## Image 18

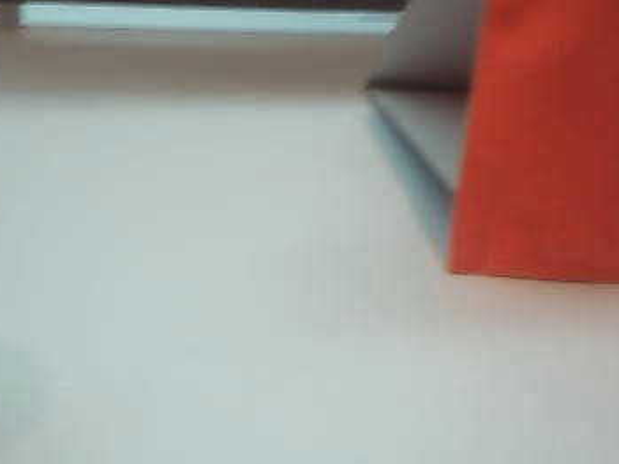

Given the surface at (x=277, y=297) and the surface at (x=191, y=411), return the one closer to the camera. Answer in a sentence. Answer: The surface at (x=277, y=297) and the surface at (x=191, y=411) differ in depth, and the closer of them is the surface at (x=191, y=411).
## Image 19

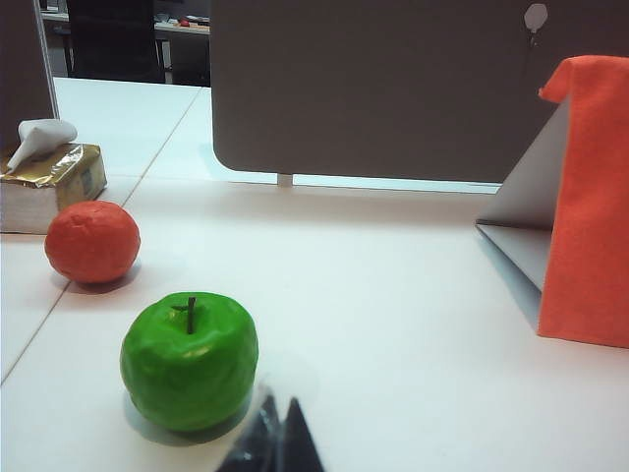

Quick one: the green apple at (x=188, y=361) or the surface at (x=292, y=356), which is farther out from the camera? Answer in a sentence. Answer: Of the surface at (x=292, y=356) and the green apple at (x=188, y=361), the camera is farther from the surface at (x=292, y=356).
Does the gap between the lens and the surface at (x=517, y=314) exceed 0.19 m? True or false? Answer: True
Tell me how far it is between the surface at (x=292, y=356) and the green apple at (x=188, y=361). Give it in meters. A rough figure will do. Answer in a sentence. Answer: The direct distance between the surface at (x=292, y=356) and the green apple at (x=188, y=361) works out to 0.11 m.
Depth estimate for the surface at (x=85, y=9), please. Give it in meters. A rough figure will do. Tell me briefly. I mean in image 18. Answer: The surface at (x=85, y=9) is at a depth of 0.66 m.
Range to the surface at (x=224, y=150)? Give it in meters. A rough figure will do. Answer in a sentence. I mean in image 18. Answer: The distance from the camera to the surface at (x=224, y=150) is 0.49 m.
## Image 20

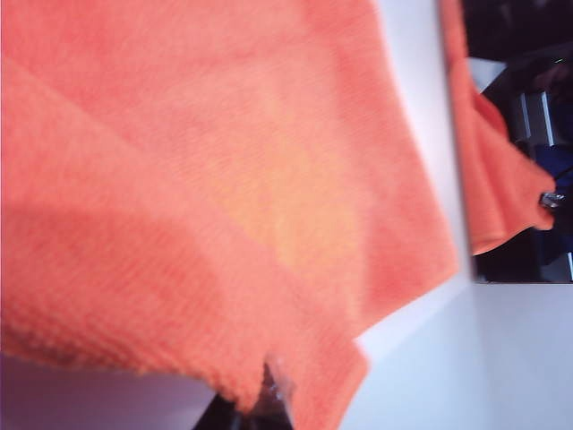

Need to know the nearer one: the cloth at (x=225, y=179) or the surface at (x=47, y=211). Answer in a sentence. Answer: In this photo, of the cloth at (x=225, y=179) and the surface at (x=47, y=211), the one closer to the camera is the surface at (x=47, y=211).
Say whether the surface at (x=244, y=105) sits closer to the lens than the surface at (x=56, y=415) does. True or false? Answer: False
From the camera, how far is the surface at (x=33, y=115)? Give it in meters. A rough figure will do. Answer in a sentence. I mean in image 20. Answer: The camera is separated from the surface at (x=33, y=115) by 0.13 m.
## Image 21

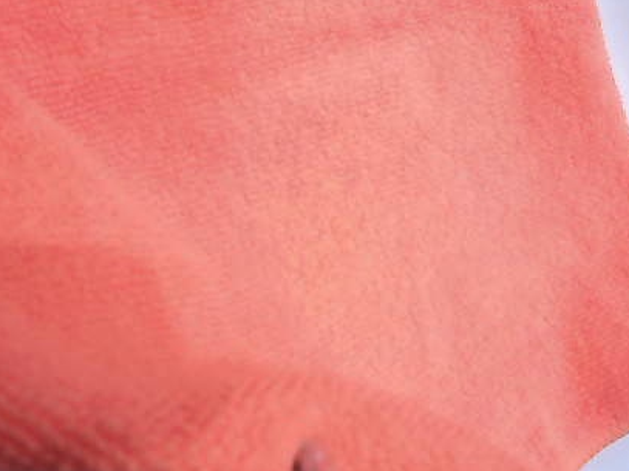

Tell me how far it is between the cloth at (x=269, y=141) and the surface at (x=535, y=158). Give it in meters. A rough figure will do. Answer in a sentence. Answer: distance from the cloth at (x=269, y=141) to the surface at (x=535, y=158) is roughly 0.10 m
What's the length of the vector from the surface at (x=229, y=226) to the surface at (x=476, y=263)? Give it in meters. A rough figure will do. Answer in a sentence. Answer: The Euclidean distance from the surface at (x=229, y=226) to the surface at (x=476, y=263) measures 0.08 m.
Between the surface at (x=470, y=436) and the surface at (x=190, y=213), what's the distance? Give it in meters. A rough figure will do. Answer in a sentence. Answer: In the real scene, the surface at (x=470, y=436) and the surface at (x=190, y=213) are separated by 0.10 m, point to point.
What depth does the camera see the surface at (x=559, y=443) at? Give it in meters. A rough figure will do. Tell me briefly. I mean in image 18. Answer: The depth of the surface at (x=559, y=443) is 0.31 m.
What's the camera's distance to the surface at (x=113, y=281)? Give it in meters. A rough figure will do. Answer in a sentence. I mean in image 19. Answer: The range from the camera to the surface at (x=113, y=281) is 0.41 m.
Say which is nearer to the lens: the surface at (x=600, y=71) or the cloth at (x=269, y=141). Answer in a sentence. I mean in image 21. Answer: Comparing the surface at (x=600, y=71) and the cloth at (x=269, y=141), the smaller distance from the camera belongs to the cloth at (x=269, y=141).
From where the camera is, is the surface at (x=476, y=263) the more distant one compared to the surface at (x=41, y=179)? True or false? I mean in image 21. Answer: True
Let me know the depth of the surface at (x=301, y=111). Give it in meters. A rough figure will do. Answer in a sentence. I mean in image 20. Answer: The surface at (x=301, y=111) lies at roughly 0.20 m from the camera.
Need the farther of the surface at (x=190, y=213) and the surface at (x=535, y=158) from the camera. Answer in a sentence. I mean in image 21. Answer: Between the surface at (x=190, y=213) and the surface at (x=535, y=158), the one lying at greater depth is the surface at (x=535, y=158).
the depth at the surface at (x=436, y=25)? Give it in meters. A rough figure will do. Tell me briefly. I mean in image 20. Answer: The surface at (x=436, y=25) sits 0.27 m from the camera.
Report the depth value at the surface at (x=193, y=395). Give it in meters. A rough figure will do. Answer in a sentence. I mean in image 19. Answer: The z-distance from the camera to the surface at (x=193, y=395) is 0.24 m.
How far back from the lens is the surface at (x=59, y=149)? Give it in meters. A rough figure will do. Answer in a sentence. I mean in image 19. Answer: The surface at (x=59, y=149) appears at a camera distance of 0.52 m.
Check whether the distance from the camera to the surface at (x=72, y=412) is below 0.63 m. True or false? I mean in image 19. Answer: True
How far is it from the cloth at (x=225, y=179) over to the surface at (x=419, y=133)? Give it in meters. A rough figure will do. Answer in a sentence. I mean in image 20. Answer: In the real scene, the cloth at (x=225, y=179) and the surface at (x=419, y=133) are separated by 0.14 m, point to point.
